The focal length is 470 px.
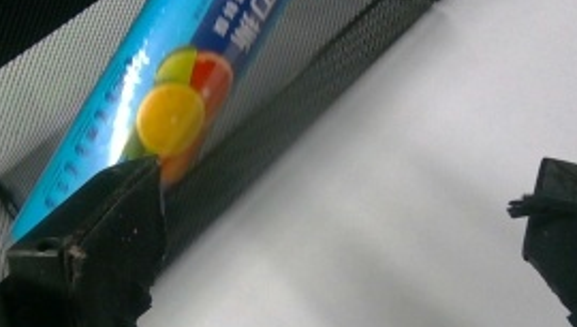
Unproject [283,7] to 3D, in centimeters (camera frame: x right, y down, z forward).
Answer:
(-0.3, -7.9, 23.6)

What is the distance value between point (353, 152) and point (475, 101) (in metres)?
0.08

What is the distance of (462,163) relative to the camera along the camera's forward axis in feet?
0.83

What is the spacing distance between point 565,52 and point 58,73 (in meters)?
0.36

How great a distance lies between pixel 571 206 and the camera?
8.1cm

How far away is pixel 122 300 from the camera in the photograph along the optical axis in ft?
0.25

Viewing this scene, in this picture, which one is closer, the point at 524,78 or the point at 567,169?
the point at 567,169

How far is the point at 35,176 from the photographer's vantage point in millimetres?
319

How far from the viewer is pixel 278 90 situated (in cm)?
23.8

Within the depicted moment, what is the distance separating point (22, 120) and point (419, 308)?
1.016 feet

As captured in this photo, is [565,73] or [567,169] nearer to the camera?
[567,169]

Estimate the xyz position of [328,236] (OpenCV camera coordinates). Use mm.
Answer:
(21, 39, 249)

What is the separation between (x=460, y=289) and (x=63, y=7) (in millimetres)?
369

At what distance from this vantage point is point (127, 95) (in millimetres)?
208

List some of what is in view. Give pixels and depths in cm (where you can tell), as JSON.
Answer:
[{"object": "mesh tray", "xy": [360, 24]}, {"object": "blue tube", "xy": [178, 86], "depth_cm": 21.1}]

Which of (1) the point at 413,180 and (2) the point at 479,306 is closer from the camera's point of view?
(2) the point at 479,306

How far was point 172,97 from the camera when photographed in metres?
0.21

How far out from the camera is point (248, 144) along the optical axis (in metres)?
0.25
